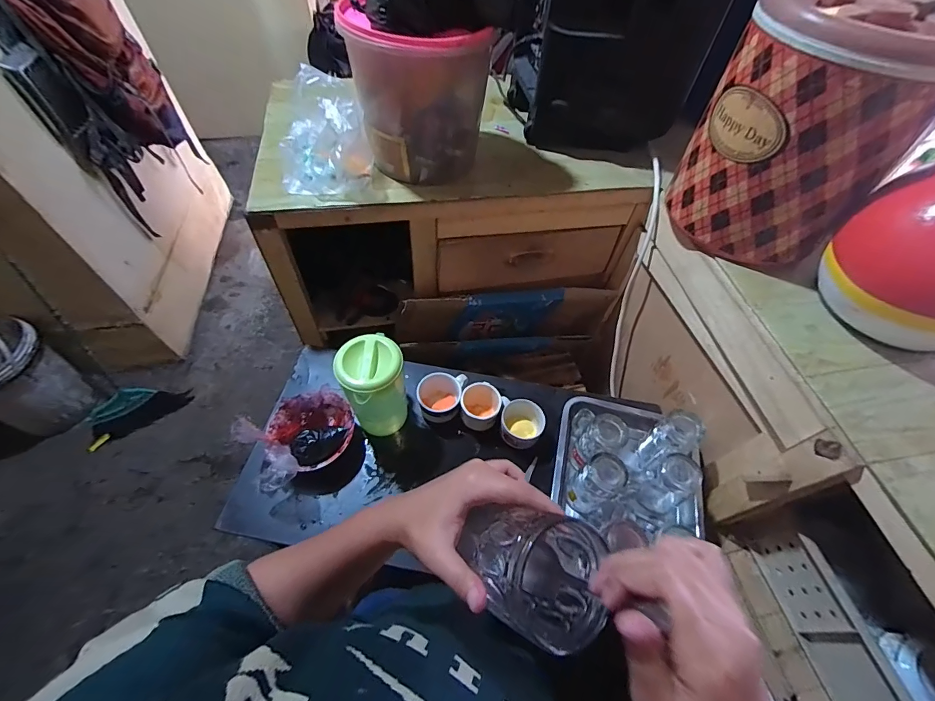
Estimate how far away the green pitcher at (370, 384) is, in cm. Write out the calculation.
Edges: (370, 334), (370, 435)
True size ≈ 18.5 cm
Size in pixels = 435 − 334 = 101 px
Focal length ≈ 400 px
Distance = focal length × true size / size in pixels = 400 × 18.5 / 101 = 73.3 cm
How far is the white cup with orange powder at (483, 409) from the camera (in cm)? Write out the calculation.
Edges: (480, 382), (480, 431)
True size ≈ 10.0 cm
Size in pixels = 431 − 382 = 49 px
Distance = focal length × true size / size in pixels = 400 × 10.0 / 49 = 81.6 cm
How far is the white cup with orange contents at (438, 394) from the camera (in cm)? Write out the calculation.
Edges: (440, 371), (440, 423)
True size ≈ 10.5 cm
Size in pixels = 423 − 371 = 52 px
Distance = focal length × true size / size in pixels = 400 × 10.5 / 52 = 80.8 cm
